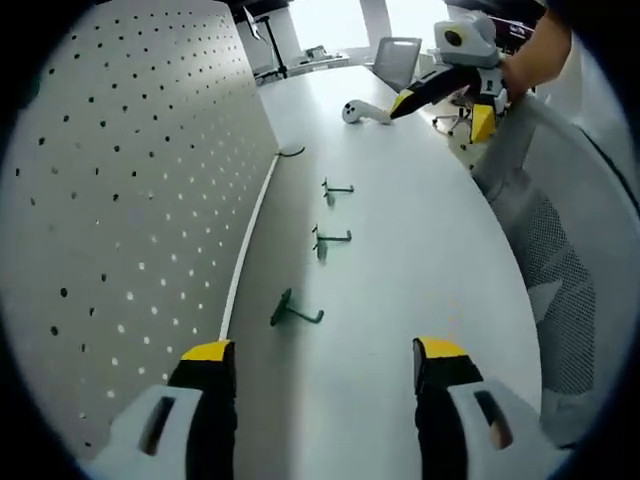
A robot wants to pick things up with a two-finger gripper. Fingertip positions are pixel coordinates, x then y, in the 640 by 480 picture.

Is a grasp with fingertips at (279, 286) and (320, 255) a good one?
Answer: No

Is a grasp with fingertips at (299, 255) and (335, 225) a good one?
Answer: Yes

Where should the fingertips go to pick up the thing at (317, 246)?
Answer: [[307, 223], [334, 260]]

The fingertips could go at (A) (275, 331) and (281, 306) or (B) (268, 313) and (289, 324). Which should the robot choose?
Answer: B

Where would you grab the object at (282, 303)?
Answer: [[273, 304], [294, 314]]

